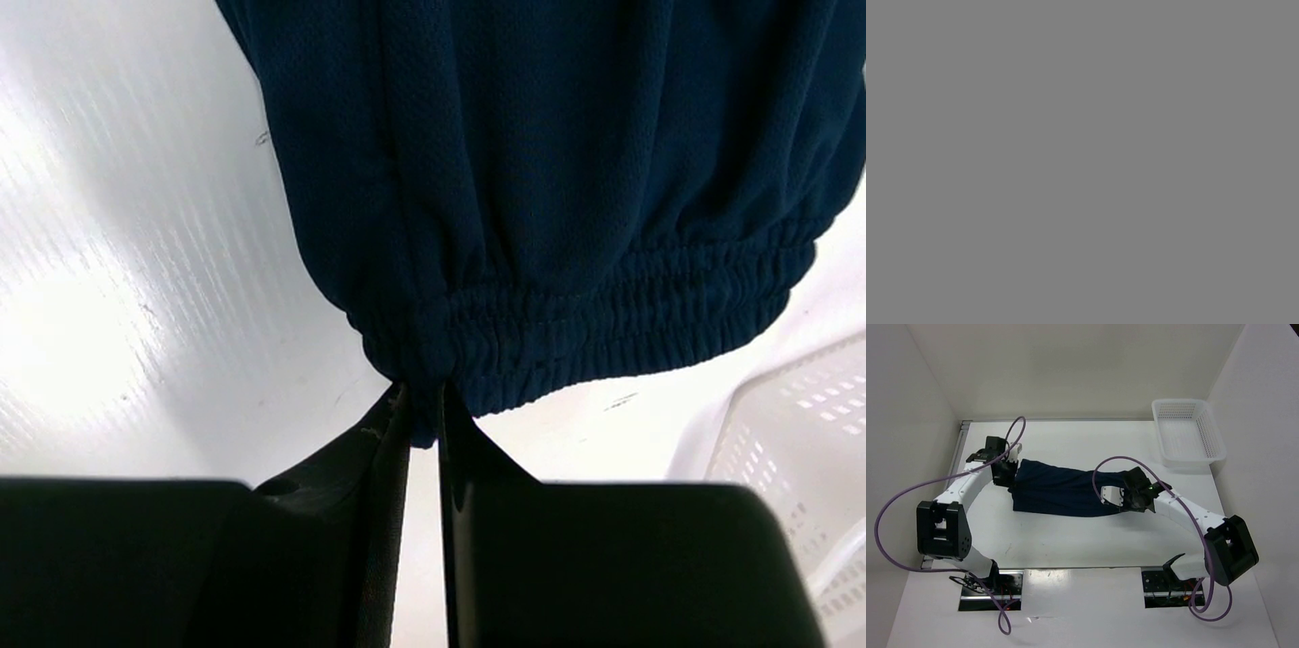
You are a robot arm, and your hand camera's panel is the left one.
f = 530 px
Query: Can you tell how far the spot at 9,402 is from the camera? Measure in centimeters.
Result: 16.6
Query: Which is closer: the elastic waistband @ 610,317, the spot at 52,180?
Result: spot at 52,180
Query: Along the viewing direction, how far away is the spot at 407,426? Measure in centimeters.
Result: 14.6
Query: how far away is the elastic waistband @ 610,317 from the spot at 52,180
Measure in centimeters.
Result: 16.6
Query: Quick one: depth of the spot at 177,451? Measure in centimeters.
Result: 20.3
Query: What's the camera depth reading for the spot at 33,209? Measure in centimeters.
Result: 13.7
